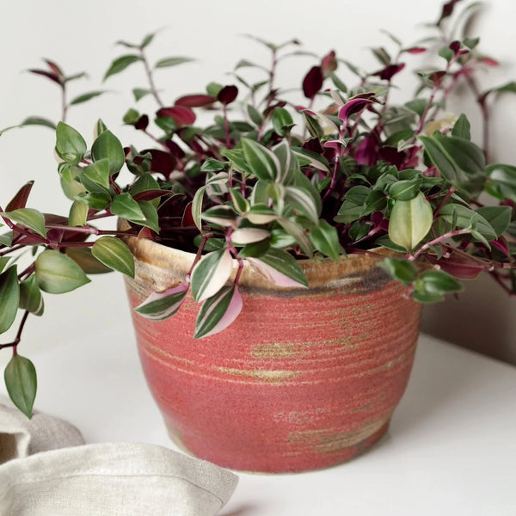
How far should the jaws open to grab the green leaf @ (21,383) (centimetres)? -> I'd say 2.2 centimeters.
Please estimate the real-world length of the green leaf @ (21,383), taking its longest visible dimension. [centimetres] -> close to 4.3 centimeters
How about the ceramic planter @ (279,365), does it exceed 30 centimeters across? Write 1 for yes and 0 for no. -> 0
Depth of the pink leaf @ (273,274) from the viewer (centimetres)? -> Looks like 68.8 centimeters.
